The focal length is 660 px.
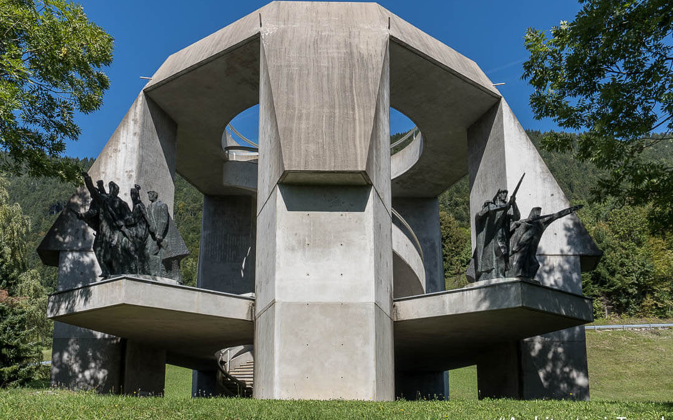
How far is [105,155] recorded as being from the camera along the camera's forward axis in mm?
14836

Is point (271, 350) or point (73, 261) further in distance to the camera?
point (73, 261)

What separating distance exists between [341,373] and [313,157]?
376cm

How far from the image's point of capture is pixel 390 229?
517 inches

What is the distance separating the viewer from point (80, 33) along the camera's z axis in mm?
11945

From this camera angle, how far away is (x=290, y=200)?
39.3 ft

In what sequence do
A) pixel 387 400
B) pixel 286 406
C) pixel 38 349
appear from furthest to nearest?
pixel 38 349, pixel 387 400, pixel 286 406

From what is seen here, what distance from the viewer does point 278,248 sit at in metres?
11.7

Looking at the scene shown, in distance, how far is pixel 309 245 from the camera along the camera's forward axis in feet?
38.7

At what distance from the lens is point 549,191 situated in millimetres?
14984

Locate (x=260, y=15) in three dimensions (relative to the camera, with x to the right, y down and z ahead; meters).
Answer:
(-1.56, -4.00, 13.55)

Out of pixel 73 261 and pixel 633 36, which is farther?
pixel 73 261

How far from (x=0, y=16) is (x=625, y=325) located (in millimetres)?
32732

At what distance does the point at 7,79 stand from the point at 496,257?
9.31 metres

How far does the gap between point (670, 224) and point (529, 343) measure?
537cm

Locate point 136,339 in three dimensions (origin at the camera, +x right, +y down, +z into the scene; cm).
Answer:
(-444, 288, 1464)

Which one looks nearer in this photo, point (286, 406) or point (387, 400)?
point (286, 406)

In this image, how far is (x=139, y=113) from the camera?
49.2ft

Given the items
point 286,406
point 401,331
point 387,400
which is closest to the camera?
point 286,406

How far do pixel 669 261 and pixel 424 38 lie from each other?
1420 inches

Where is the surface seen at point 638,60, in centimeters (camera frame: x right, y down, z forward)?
(445, -221, 970)

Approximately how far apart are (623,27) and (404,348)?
30.9 ft

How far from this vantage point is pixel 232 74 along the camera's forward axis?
14688 mm
